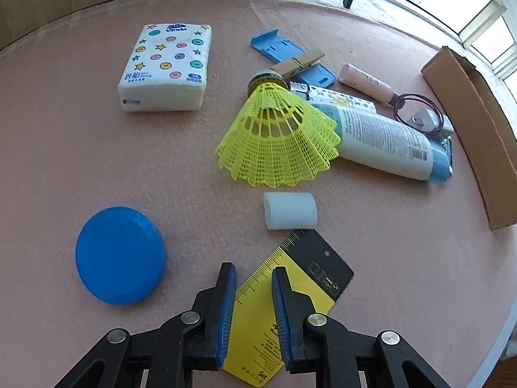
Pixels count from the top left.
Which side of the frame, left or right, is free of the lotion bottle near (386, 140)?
Left.
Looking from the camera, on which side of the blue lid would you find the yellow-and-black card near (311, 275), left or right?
Right.
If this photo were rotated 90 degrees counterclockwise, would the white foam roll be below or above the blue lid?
Above.
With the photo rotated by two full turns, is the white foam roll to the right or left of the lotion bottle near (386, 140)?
Left.
